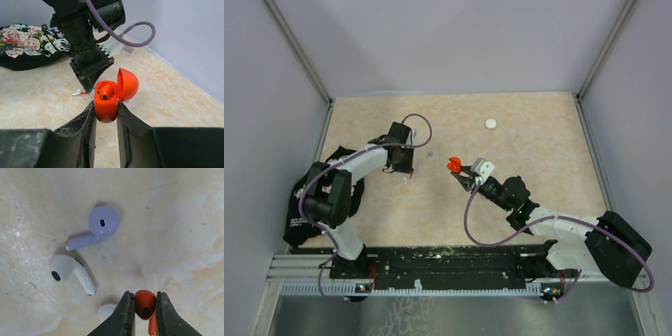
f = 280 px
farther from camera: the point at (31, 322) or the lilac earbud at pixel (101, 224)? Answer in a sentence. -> The point at (31, 322) is deeper.
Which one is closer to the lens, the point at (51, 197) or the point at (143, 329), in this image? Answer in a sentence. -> The point at (51, 197) is the nearer one.
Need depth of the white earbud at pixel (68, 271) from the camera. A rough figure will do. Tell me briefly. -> Approximately 0.15 m.
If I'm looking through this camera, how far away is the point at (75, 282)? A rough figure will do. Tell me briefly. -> Maybe 0.17 m.
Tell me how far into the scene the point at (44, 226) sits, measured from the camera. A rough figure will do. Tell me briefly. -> Maybe 0.15 m.
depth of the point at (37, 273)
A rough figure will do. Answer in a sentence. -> It's about 0.16 m away.
